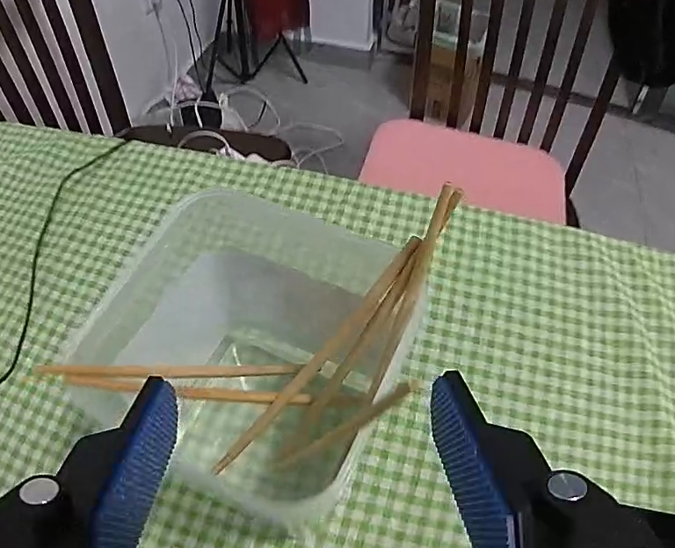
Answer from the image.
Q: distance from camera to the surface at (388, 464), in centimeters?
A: That's 38.1cm.
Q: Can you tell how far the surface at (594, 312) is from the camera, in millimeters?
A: 456mm, roughly.
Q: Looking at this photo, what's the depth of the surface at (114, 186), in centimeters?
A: 53.7cm or so.
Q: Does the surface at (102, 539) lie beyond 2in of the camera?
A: yes
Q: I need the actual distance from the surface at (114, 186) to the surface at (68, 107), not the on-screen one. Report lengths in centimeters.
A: Roughly 52.3cm in a straight line.
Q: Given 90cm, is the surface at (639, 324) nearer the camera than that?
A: yes
